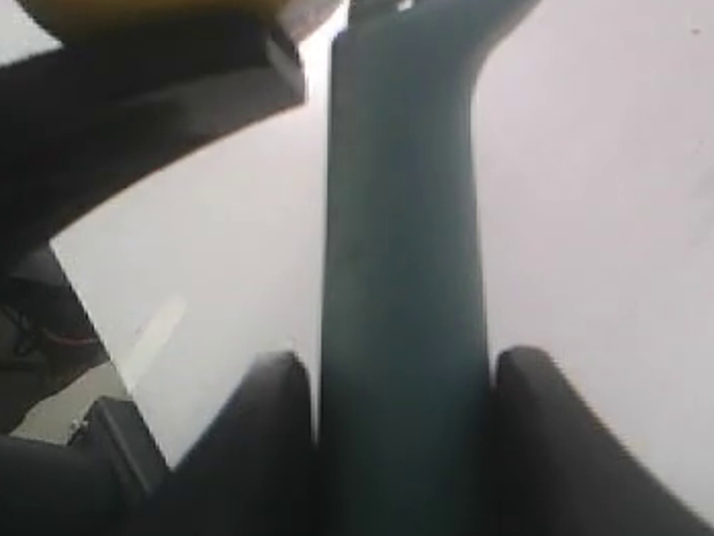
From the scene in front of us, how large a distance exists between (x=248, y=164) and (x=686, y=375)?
10.32 inches

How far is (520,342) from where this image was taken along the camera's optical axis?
35.2 centimetres

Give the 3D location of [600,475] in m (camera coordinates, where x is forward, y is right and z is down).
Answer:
(0.088, 0.021, 0.018)

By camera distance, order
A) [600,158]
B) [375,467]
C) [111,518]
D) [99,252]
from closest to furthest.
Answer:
[111,518], [375,467], [600,158], [99,252]

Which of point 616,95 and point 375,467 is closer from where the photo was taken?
point 375,467

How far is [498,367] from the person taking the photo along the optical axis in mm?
112

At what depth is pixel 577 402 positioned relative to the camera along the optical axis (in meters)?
0.10

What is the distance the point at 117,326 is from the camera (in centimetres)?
53.6

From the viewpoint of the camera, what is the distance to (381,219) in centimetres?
11.0

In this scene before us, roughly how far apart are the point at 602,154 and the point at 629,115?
1.6 centimetres

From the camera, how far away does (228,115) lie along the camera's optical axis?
0.14m

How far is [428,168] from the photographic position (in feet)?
0.37

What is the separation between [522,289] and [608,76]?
83 mm

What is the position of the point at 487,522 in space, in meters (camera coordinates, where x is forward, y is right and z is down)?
(0.105, 0.013, 0.026)

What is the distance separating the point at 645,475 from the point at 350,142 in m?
0.05

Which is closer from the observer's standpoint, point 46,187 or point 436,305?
point 436,305

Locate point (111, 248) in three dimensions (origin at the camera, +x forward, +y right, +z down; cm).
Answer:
(56.8, -13.6, -1.1)

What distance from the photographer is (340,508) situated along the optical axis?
0.10 metres

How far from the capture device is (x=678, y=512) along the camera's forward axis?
0.276 ft

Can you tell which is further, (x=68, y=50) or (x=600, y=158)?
(x=600, y=158)

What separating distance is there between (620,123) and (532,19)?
69 mm

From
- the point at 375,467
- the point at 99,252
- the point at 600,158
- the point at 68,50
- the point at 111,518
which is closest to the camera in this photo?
the point at 111,518
